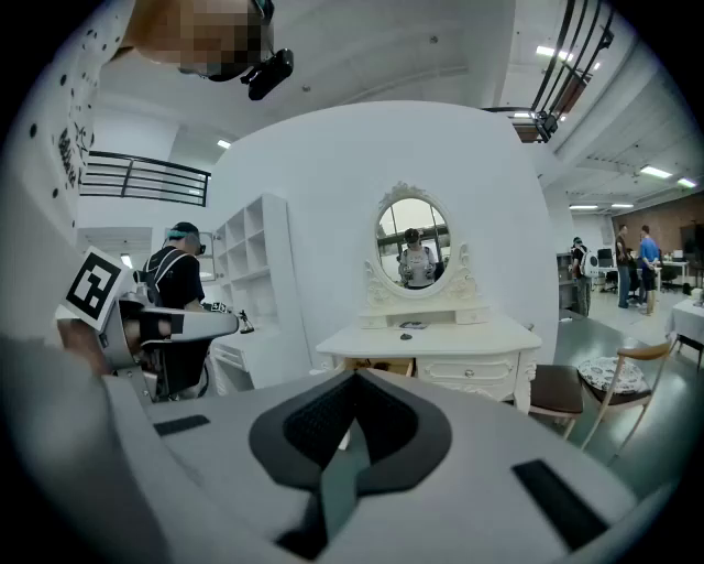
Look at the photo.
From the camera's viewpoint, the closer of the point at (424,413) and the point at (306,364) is the point at (424,413).
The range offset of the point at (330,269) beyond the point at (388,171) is 29 centimetres.
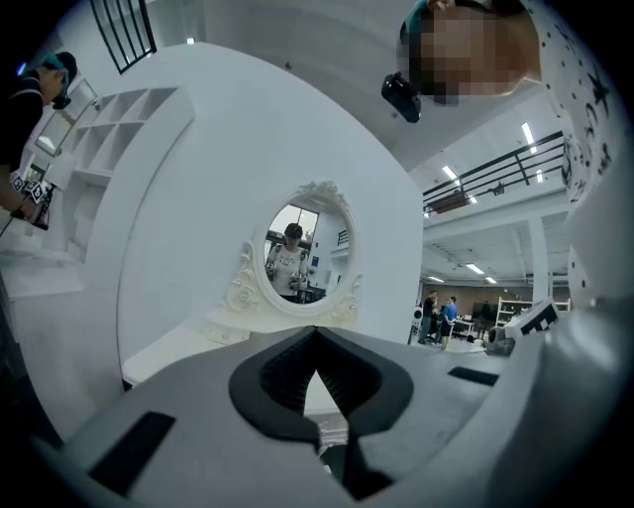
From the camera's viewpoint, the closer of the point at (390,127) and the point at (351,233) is the point at (351,233).
